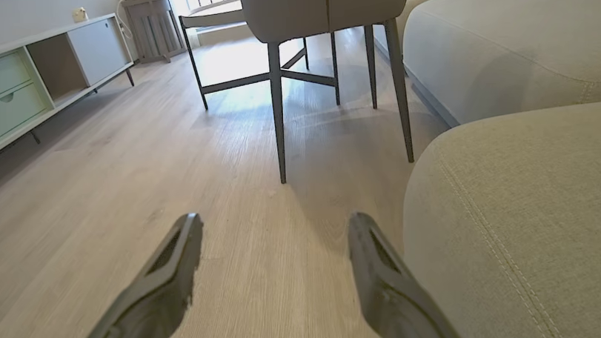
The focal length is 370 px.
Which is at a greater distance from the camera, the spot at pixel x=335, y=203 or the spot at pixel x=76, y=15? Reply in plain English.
That would be the spot at pixel x=76, y=15.
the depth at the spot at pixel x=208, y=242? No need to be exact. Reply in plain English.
The depth is 93 cm.
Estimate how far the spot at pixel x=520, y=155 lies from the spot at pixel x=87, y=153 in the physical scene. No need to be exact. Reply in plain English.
It's about 178 cm.
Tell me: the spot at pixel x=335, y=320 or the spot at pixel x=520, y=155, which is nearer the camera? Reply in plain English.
The spot at pixel x=520, y=155 is the nearer one.
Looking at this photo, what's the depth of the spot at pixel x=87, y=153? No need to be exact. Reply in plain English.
167 cm or so.
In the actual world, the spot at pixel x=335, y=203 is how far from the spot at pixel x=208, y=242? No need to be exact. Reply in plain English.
About 35 cm apart.
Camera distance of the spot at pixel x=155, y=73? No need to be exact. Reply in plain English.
301 cm or so.
